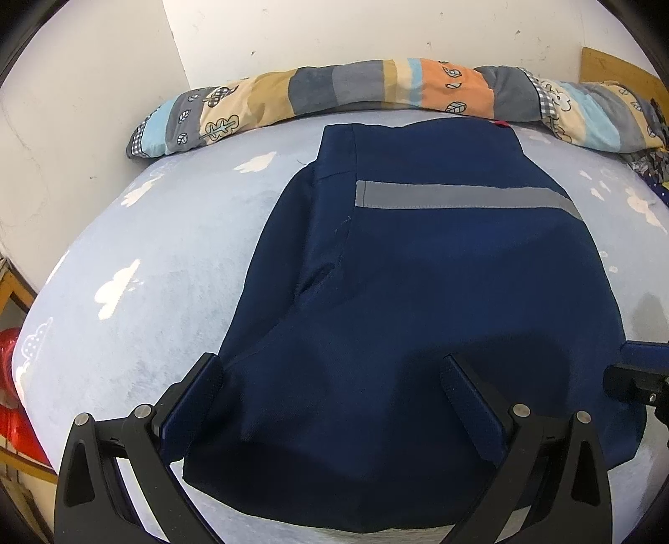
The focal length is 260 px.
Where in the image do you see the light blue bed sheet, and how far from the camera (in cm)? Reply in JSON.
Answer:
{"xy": [167, 250], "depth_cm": 27.0}

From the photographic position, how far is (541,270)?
0.119m

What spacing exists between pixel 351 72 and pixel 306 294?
575 millimetres

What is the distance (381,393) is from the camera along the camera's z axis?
0.329 ft

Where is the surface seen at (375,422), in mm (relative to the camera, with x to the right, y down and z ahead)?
(17, 58, 94)

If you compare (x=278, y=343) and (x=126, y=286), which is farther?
(x=126, y=286)

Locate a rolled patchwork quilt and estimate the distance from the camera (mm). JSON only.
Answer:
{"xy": [376, 92], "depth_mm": 455}

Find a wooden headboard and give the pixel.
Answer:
(618, 70)

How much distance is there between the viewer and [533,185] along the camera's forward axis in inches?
6.23

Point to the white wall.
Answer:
[84, 125]

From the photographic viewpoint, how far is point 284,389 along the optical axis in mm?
101

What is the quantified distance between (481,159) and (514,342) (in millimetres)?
166

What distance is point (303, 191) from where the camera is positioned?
0.185 m

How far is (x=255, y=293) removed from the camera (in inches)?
5.30

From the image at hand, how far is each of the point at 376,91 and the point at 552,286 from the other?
0.546 m

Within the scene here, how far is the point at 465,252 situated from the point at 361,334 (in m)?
0.078

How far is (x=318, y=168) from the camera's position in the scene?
0.625 ft

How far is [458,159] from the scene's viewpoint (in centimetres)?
18.7

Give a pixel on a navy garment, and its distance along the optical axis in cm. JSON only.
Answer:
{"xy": [418, 293], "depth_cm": 12.6}

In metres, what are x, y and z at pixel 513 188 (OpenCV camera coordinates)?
(0.144, -0.074, 0.159)

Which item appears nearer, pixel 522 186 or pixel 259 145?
pixel 522 186

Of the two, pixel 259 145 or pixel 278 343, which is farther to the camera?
pixel 259 145
